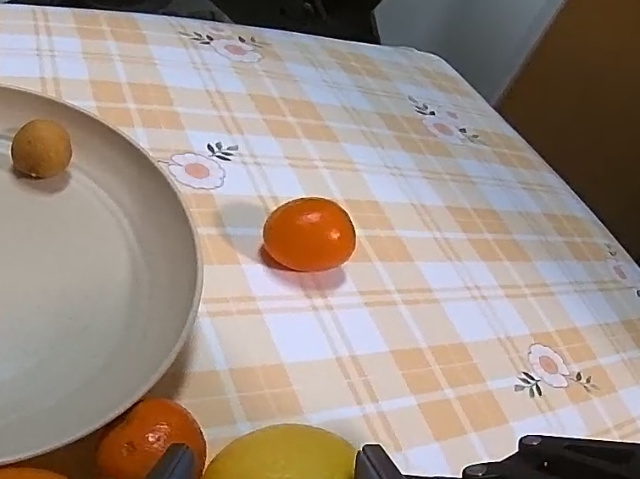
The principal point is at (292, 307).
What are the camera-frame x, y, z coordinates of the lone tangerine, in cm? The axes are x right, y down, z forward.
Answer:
(1.7, -3.4, 28.6)
